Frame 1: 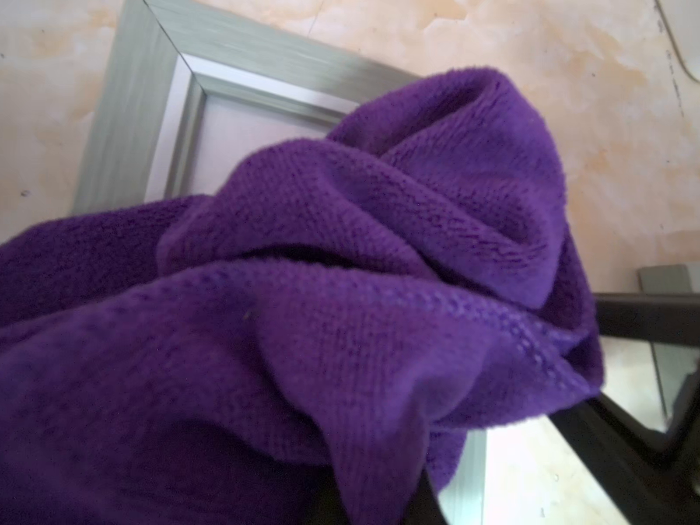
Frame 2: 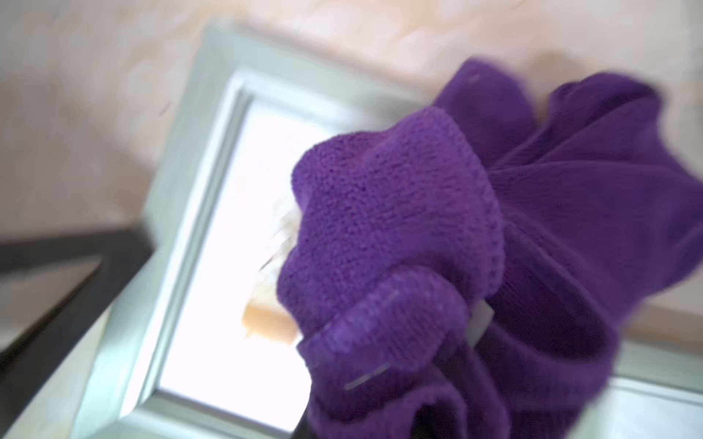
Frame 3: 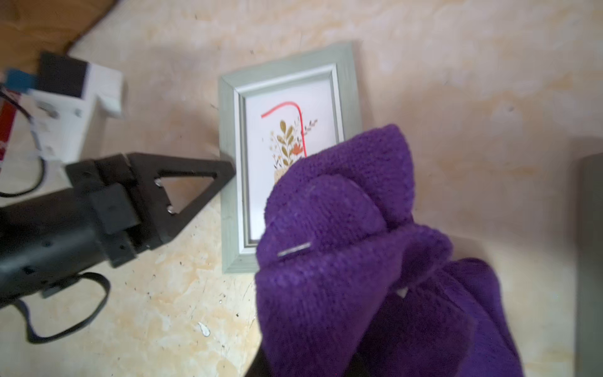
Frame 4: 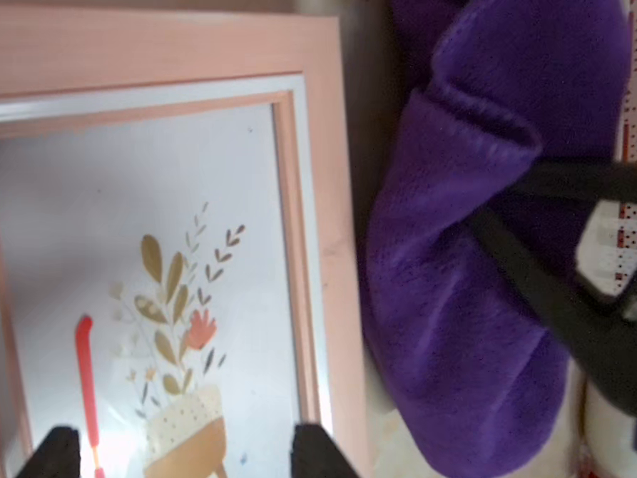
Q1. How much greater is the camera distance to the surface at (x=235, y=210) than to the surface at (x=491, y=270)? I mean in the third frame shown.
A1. Depth difference is 2.4 in.

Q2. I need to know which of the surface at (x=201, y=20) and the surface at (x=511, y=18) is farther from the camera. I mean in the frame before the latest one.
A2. It would be the surface at (x=201, y=20).

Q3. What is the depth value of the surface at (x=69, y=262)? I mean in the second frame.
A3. It's roughly 3.7 in from the lens.

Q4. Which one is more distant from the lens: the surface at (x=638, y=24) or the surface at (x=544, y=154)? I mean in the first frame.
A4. The surface at (x=638, y=24) is further away.

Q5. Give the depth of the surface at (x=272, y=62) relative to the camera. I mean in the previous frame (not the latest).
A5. About 9.1 in from the camera.

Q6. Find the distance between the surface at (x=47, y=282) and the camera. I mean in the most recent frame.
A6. I'd estimate 4.1 in.

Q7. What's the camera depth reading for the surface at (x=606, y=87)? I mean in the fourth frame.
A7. Approximately 6.9 in.

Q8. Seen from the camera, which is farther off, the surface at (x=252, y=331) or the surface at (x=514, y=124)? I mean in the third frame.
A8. The surface at (x=252, y=331).

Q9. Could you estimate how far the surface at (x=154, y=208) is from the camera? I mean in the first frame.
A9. 3.9 in.

